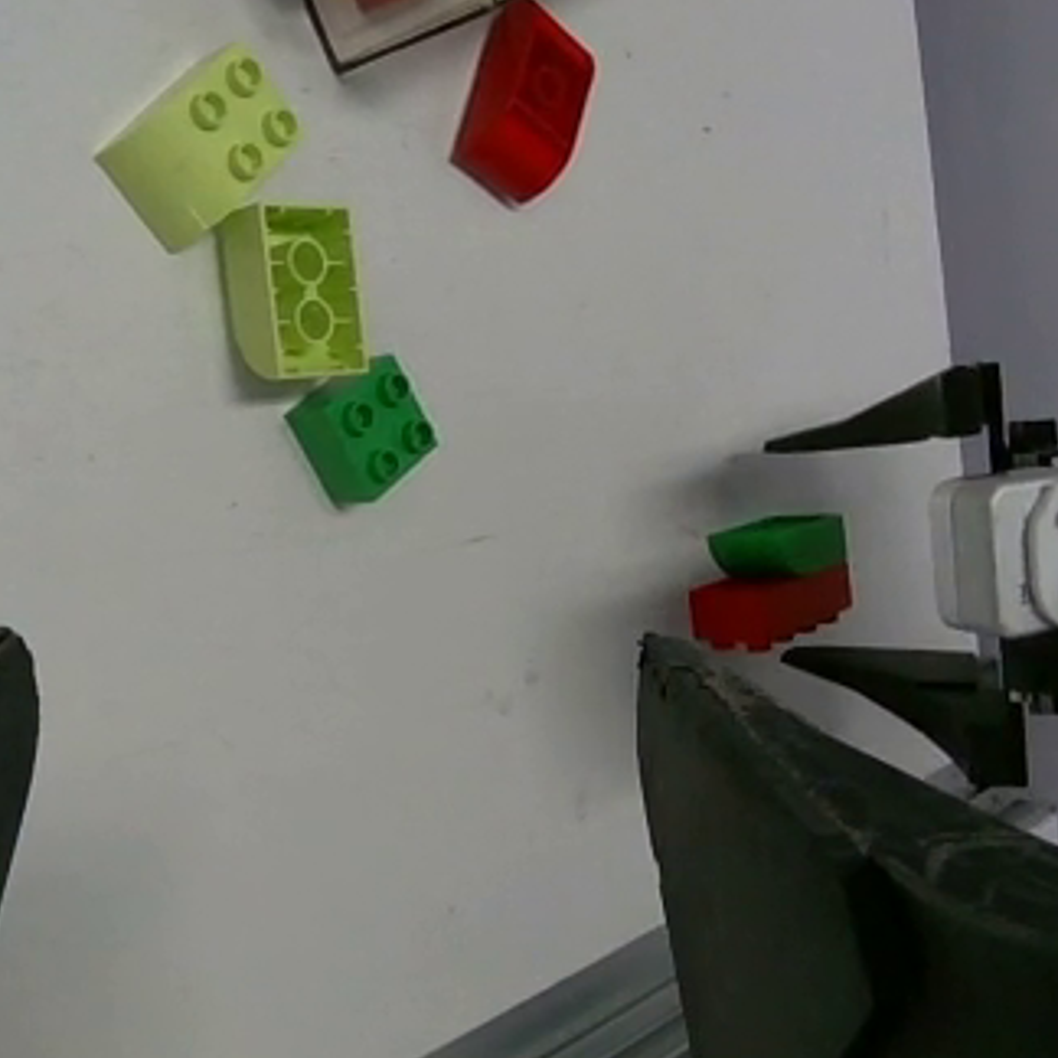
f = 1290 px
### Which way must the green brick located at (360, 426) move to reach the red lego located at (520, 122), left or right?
Right.

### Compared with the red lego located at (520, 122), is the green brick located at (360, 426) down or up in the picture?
Down.

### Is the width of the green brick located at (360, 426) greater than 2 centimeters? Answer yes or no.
Yes.

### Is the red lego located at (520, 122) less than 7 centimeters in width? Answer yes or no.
Yes.

